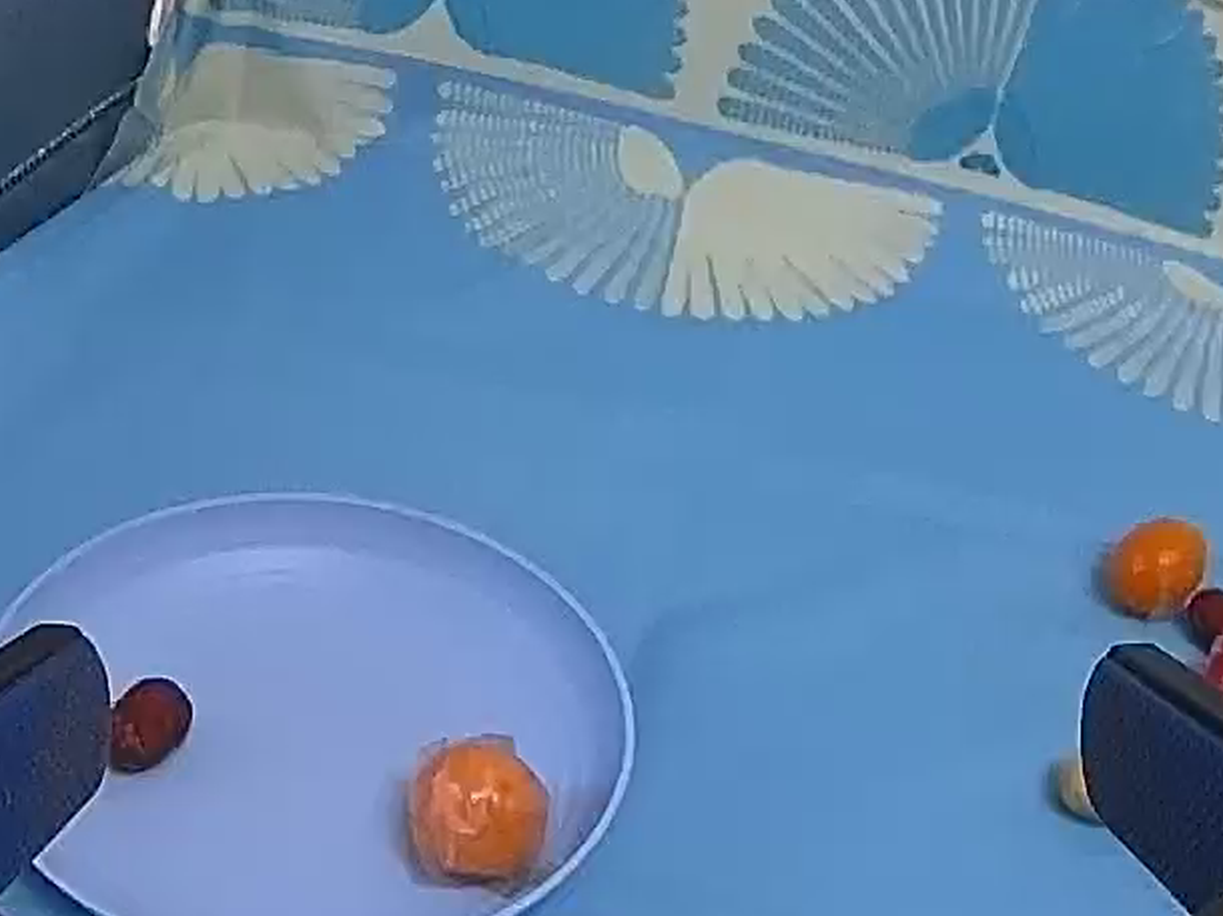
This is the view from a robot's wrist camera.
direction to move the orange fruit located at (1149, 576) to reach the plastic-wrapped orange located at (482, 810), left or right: left
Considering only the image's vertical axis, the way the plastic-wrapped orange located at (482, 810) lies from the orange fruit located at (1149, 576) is down.
